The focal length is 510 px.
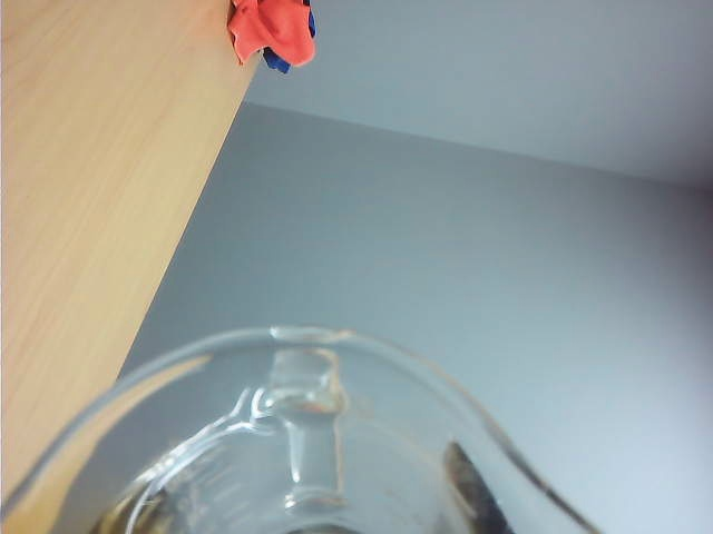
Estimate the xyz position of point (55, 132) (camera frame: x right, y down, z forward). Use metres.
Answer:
(-0.247, -0.106, 0.408)

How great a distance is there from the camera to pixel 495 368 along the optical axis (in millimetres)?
1790

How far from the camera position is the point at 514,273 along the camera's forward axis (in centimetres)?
202.1

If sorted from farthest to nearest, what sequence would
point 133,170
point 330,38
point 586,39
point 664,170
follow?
1. point 664,170
2. point 330,38
3. point 586,39
4. point 133,170

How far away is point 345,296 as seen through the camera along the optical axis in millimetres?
1915

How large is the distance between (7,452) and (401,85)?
207.4cm

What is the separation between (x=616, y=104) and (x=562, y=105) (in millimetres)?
209

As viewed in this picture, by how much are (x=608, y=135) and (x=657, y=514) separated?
1485 mm

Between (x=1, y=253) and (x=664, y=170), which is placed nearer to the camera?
(x=1, y=253)

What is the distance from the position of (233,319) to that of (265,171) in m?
0.737

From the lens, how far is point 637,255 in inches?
82.94

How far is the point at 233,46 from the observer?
77.0 cm

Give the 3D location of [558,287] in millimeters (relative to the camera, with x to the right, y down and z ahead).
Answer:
(768, 87, 1993)

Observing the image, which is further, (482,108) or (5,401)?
(482,108)

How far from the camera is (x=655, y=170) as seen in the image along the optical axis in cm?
229.4

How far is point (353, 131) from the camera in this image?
241.1 cm

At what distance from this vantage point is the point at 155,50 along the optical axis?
1.783ft

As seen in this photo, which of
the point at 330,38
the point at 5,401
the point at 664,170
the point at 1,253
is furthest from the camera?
the point at 664,170

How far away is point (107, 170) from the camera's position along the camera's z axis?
49.6 cm

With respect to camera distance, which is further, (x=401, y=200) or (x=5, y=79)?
(x=401, y=200)

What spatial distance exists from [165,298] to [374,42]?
1305 millimetres

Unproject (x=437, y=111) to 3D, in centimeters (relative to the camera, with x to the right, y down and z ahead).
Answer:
(33.4, -69.1, 228.0)

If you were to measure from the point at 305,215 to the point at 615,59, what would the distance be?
1339mm
